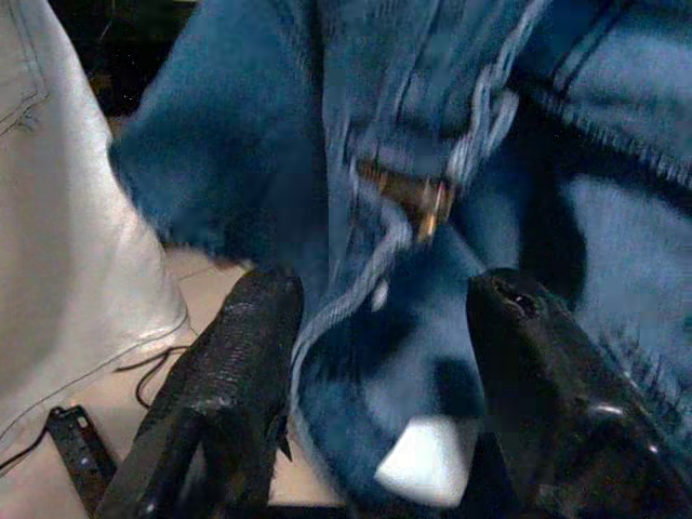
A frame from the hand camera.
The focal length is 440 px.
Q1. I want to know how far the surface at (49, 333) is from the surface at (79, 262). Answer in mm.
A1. ~70 millimeters

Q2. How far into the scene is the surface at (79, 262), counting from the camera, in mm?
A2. ~335 millimeters

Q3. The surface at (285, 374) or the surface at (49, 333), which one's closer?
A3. the surface at (285, 374)

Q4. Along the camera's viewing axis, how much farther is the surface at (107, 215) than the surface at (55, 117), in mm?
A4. ~47 millimeters

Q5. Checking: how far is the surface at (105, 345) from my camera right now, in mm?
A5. ~390 millimeters

